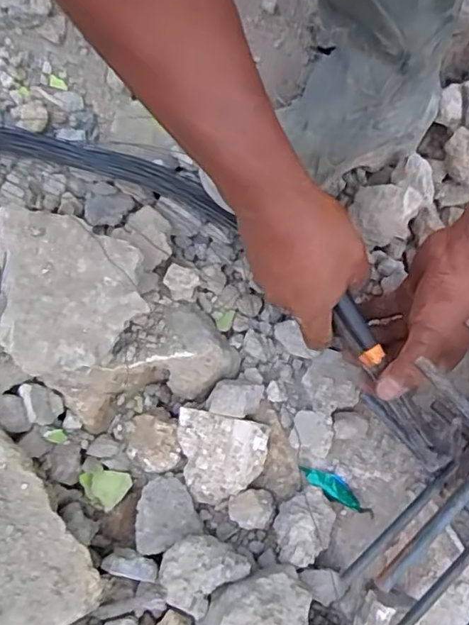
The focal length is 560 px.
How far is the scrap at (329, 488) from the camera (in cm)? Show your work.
Opposite edges: (305, 467), (361, 511)
Real span ≈ 6.3 cm
Span in the image = √((361 − 305)² + (511 − 467)²) = 71 px
Distance = focal length × real span / span in the image = 560 × 6.3 / 71 = 49.7 cm
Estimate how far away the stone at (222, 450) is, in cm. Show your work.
Opposite edges: (215, 414), (215, 505)
Real span ≈ 8.0 cm
Span in the image = 505 − 414 = 91 px
Distance = focal length × real span / span in the image = 560 × 8.0 / 91 = 49.2 cm
